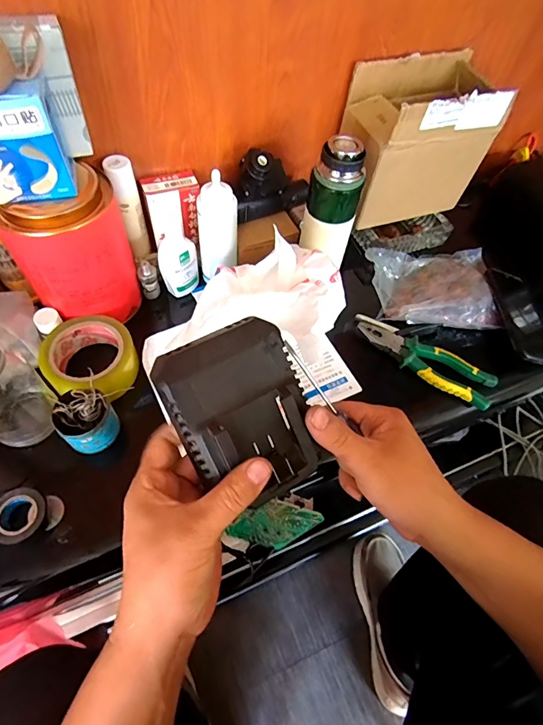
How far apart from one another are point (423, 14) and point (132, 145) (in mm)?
407

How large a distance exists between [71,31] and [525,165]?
0.719 metres

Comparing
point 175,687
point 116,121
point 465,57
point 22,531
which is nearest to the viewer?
point 175,687

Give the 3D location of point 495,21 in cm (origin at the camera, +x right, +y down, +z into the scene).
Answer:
(31.8, -48.3, 56.9)

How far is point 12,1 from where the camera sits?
36.0 centimetres

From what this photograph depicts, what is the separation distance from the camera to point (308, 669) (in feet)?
2.240

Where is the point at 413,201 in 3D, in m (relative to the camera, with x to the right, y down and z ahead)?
(0.228, -0.258, 0.643)

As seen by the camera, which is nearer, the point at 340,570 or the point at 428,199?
the point at 428,199

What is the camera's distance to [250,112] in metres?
0.519

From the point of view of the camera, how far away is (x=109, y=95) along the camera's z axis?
1.461 feet

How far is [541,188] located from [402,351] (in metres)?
0.384

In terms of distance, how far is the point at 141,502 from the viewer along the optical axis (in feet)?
0.862

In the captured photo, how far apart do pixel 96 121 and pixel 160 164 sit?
0.089 m

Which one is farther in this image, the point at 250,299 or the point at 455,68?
the point at 455,68

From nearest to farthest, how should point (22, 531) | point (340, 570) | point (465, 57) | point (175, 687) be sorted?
1. point (175, 687)
2. point (22, 531)
3. point (465, 57)
4. point (340, 570)

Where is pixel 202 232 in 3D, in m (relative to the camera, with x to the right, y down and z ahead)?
(-0.092, -0.172, 0.531)

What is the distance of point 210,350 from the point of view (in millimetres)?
267

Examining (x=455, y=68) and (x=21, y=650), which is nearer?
(x=21, y=650)

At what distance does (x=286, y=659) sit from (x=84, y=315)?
651 millimetres

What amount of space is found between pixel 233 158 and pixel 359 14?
8.72 inches

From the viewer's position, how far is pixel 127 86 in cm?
44.6

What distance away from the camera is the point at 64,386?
46.4 cm

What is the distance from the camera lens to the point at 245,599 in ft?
2.442
